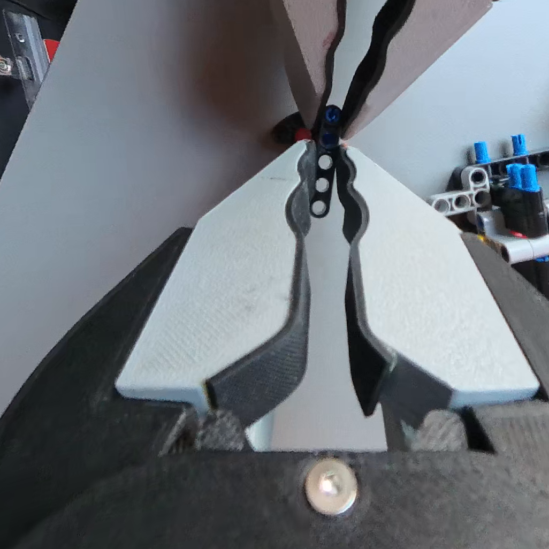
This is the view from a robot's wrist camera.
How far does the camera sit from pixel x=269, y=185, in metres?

Approximately 0.109 m.

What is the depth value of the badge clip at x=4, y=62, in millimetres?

Maybe 265 mm.

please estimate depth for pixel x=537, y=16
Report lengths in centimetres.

It's roughly 14.6 cm from the lens.

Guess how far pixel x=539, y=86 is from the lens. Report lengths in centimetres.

Depth: 15.4 cm.

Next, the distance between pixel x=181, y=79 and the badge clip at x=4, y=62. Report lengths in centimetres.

roughly 17.7 cm

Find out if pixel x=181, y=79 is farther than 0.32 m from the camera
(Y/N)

N

